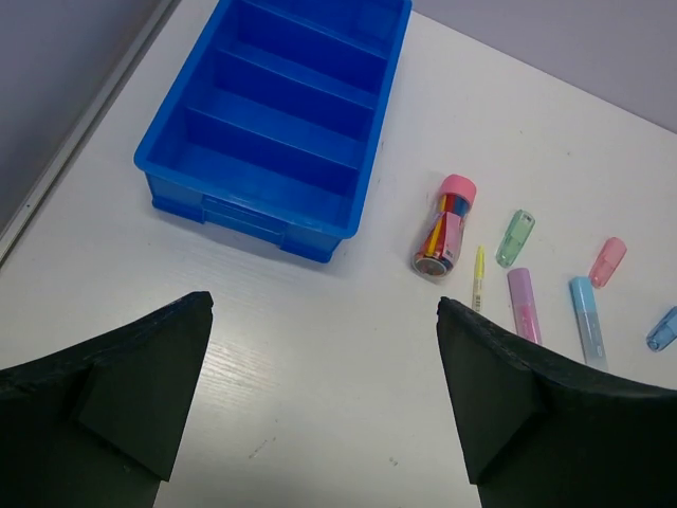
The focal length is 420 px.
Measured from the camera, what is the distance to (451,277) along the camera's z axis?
0.477 meters

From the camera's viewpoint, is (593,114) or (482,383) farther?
(593,114)

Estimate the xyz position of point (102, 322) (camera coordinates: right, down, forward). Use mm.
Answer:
(-210, 57, 365)

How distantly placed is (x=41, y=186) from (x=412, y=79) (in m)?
0.460

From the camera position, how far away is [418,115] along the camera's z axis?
1.803ft

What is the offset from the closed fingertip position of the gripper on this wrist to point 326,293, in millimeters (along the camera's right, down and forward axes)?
(-7, 20, 281)

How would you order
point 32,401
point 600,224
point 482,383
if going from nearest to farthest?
point 32,401
point 482,383
point 600,224

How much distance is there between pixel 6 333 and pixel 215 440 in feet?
0.642

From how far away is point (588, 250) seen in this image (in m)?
0.549

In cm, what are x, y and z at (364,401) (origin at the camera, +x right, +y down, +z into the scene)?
(2.5, 14.0, 40.3)

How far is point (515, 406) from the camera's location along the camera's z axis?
0.270 feet

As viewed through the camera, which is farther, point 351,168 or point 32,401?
point 351,168

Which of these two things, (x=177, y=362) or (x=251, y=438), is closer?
(x=177, y=362)

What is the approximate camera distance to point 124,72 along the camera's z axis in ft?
1.547

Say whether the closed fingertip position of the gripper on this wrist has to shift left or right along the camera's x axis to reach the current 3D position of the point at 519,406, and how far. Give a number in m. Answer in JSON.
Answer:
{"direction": "right", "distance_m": 0.042}

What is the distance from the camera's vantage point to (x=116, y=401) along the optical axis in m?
0.088

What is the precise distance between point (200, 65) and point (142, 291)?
22.1cm

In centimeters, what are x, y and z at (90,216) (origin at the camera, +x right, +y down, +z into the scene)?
(-23.7, -3.9, 39.3)

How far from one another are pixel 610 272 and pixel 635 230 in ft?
0.339

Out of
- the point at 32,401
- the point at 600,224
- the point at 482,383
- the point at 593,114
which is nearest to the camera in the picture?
the point at 32,401

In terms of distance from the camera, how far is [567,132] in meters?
0.620

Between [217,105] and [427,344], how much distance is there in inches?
13.83

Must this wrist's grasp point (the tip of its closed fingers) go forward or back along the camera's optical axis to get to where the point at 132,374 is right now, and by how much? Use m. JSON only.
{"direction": "back", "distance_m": 0.055}

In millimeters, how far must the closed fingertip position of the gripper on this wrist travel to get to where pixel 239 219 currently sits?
245

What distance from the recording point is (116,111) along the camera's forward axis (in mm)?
439

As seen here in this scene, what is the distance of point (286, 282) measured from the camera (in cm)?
42.3

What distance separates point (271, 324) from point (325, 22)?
0.403 metres
